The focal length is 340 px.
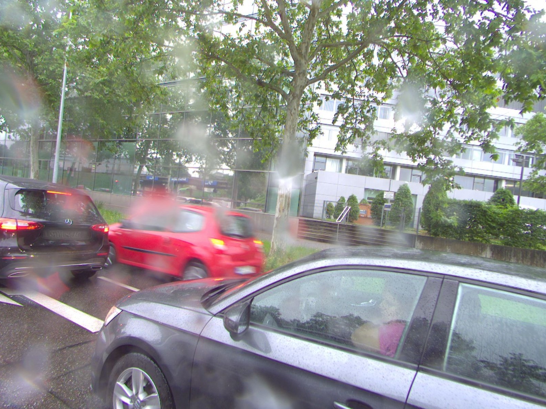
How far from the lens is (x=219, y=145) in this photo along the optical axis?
93.0 ft

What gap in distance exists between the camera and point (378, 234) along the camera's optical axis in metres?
18.3

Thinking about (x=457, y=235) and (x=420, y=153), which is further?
(x=457, y=235)

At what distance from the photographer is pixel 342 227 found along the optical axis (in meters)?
19.3

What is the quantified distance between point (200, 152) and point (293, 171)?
1000 inches

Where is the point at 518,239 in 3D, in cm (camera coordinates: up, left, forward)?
(-145, -1044, 1471)

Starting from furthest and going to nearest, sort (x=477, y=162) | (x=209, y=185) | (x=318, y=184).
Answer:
(x=477, y=162)
(x=318, y=184)
(x=209, y=185)

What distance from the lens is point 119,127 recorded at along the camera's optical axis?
1738 centimetres

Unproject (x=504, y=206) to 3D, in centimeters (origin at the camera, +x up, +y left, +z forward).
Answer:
(-11, -1166, 1747)

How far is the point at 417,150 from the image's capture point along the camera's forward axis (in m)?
8.64

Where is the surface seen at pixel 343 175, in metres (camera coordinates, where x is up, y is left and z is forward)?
(3.08, -7.88, 38.20)

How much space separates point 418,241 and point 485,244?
2.65m

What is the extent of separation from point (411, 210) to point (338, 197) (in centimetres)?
1788

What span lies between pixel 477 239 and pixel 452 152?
11.1m

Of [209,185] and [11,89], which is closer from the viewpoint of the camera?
[11,89]

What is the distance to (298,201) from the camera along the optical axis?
19459 mm

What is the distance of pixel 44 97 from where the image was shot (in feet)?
51.6

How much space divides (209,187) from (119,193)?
9.69 meters

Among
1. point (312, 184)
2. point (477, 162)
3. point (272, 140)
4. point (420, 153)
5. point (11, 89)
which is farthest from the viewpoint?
point (477, 162)

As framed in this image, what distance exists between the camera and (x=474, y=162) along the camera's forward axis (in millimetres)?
46365

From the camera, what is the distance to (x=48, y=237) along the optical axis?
4533mm

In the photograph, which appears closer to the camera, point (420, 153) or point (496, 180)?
point (420, 153)

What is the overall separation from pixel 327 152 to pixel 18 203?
4155 centimetres
